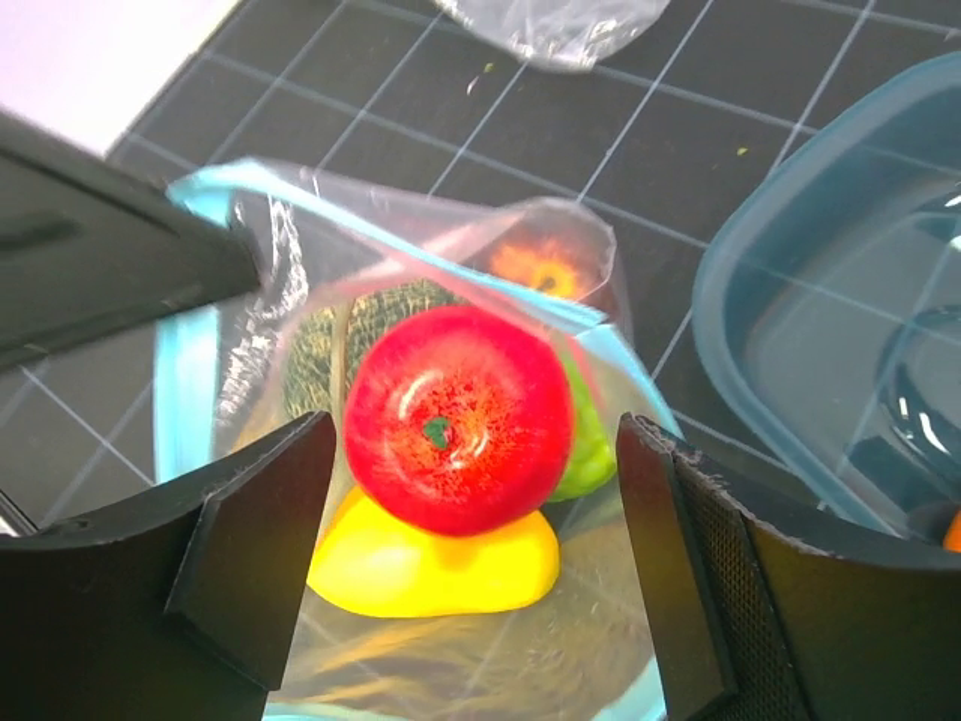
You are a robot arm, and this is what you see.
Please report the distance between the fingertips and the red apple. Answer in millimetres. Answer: Roughly 31 millimeters.
